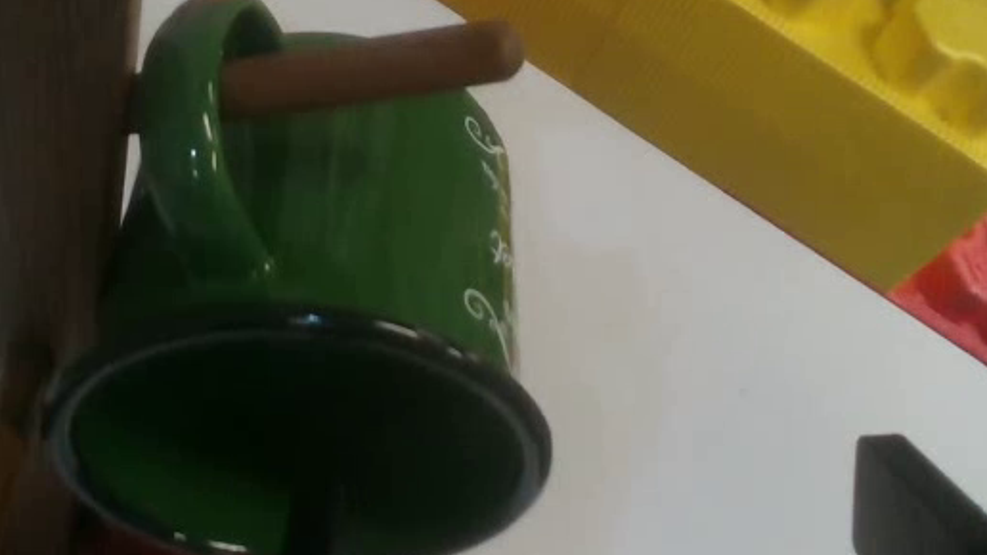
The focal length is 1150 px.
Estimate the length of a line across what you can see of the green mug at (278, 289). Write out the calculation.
Physical size ~ 7.2 cm
Opposite edges: (118, 245), (514, 354)
Size in the image = sqrt((514 - 118)**2 + (354 - 245)**2) = 411 px
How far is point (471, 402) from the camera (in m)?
0.208
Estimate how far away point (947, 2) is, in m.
0.860
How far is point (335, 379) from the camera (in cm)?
24.7
